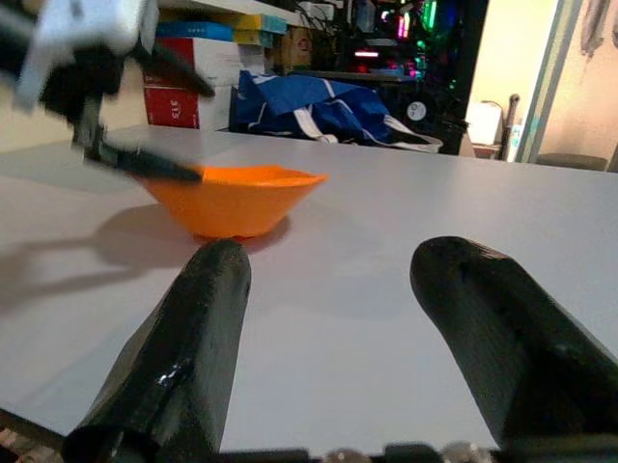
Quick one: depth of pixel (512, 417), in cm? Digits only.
7

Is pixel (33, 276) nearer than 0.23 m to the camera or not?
no

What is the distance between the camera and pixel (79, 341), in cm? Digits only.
23

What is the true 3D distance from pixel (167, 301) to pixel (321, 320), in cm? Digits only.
20

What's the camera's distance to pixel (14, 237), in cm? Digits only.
36

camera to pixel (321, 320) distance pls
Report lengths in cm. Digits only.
26

